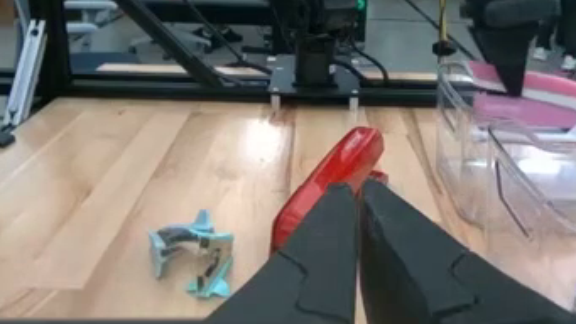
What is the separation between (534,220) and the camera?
1.118ft

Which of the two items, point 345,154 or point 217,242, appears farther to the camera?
point 345,154

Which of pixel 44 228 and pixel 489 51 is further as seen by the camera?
pixel 489 51

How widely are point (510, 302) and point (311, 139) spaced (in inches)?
23.17

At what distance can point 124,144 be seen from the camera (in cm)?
62.7

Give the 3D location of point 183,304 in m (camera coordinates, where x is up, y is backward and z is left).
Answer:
(-0.095, -0.380, 0.070)

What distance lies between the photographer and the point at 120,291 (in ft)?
1.28

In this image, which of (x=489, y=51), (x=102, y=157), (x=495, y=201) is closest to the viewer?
(x=495, y=201)

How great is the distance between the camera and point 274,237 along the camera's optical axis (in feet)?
1.33

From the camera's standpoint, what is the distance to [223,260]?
1.370 feet

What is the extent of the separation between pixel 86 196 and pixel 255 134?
0.705ft

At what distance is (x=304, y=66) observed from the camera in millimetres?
753

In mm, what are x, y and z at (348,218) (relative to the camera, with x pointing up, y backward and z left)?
(-9, -87, -10)

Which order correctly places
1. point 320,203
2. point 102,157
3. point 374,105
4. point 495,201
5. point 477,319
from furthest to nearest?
1. point 374,105
2. point 102,157
3. point 495,201
4. point 320,203
5. point 477,319

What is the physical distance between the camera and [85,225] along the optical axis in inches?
18.44

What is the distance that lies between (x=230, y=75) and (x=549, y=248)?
56.3 centimetres

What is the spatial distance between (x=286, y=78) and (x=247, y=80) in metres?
0.06

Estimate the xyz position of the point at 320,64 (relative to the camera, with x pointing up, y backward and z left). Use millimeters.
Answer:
(135, -750, -44)

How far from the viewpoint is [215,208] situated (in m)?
0.50

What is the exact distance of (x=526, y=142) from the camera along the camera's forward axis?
0.41 meters

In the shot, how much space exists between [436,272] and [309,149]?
54.9 centimetres

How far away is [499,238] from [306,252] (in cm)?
38.5

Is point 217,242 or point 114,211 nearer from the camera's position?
point 217,242
